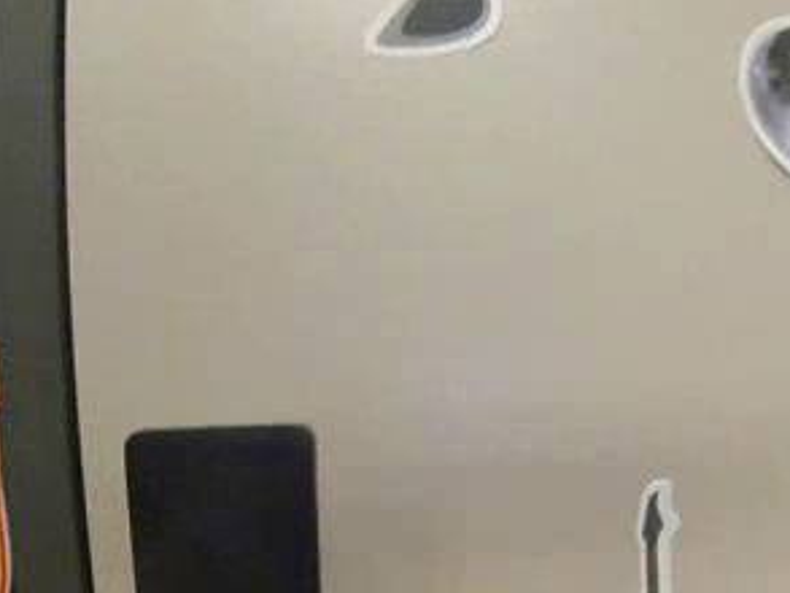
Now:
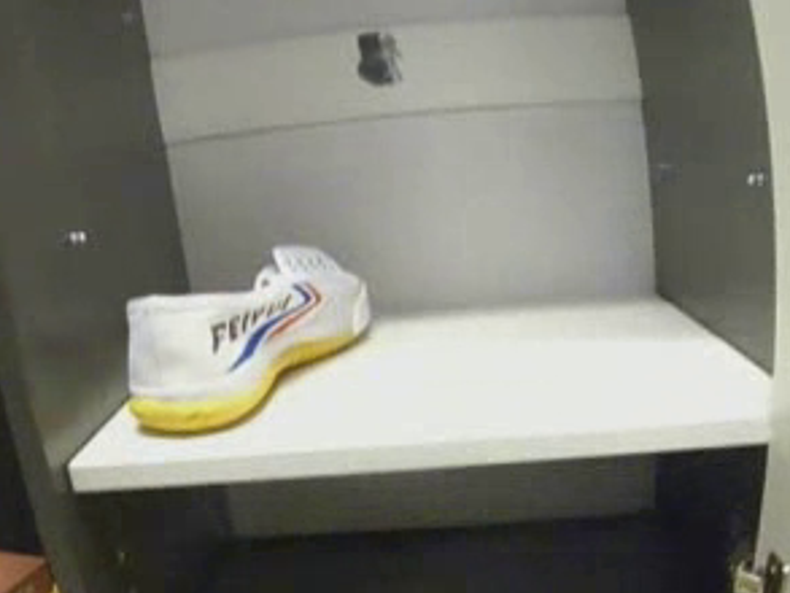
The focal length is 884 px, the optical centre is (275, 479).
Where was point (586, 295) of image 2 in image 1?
out of view
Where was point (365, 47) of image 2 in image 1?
hidden
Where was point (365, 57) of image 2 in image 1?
hidden
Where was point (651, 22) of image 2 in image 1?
hidden
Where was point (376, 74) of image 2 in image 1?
hidden
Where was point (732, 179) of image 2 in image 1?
out of view
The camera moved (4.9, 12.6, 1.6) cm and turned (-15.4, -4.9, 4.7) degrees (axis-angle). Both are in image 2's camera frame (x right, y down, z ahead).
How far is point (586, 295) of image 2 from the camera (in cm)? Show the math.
In image 1: out of view, so can't triangulate
Estimated depth ≈ 56.7 cm
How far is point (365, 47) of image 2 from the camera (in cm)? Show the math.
In image 1: hidden, so can't triangulate
Estimated depth ≈ 51.4 cm
